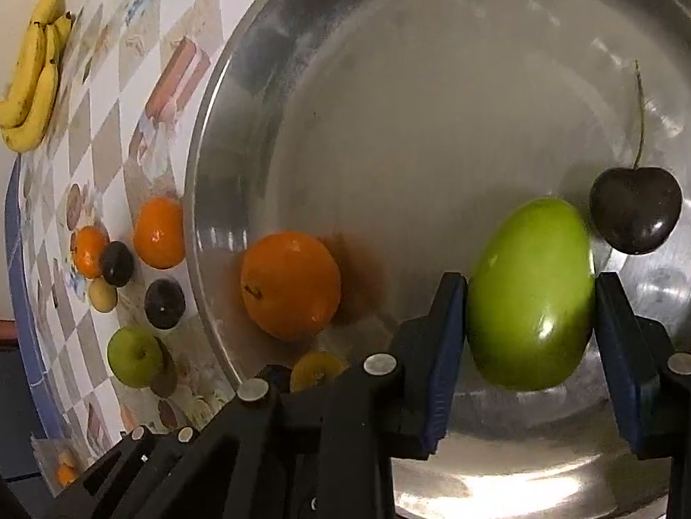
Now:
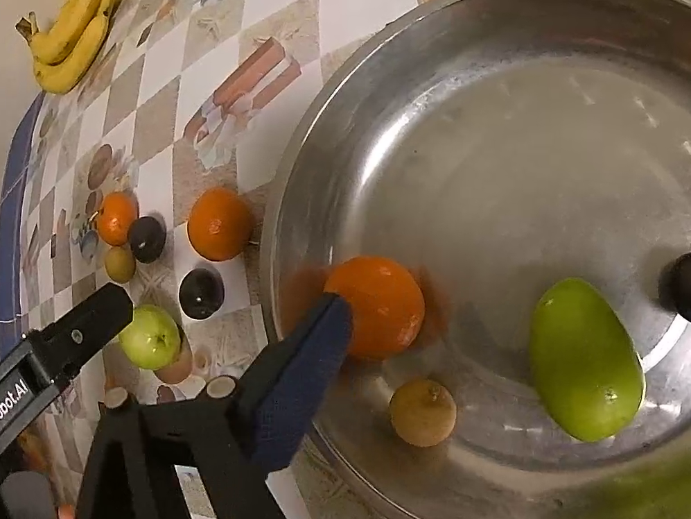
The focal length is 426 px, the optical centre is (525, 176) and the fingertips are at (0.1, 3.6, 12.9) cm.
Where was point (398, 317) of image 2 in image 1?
[308, 292]
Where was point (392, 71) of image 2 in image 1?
[273, 36]
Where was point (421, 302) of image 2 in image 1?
[335, 273]
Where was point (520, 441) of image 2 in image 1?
[466, 408]
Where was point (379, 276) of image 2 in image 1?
[287, 252]
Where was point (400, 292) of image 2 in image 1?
[309, 265]
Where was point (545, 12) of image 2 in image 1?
out of view
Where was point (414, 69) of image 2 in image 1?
[295, 27]
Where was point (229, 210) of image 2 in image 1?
[166, 216]
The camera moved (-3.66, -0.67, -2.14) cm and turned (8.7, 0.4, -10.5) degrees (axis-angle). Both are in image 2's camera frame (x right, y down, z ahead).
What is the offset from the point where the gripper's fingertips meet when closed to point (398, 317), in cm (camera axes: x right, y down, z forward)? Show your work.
Match in image 1: (308, 292)
Lens distortion: too large to triangulate
Estimated depth: about 14.0 cm
Right of the camera: about -4.5 cm
Down from the camera: about 5.0 cm
Offset = (right, down, depth) - fingertips = (-4.5, 5.0, 14.0) - (0.1, 3.6, 12.9) = (-4.6, 1.4, 1.1) cm
Between the fingers? maybe
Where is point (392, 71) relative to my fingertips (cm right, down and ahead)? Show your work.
Match in image 1: (273, 36)
Lens distortion: too large to triangulate
Estimated depth: about 17.7 cm
Right of the camera: about -5.9 cm
Down from the camera: about -4.6 cm
Offset = (right, down, depth) - fingertips = (-5.9, -4.6, 17.7) - (0.1, 3.6, 12.9) = (-6.0, -8.2, 4.8) cm
Between the fingers? no
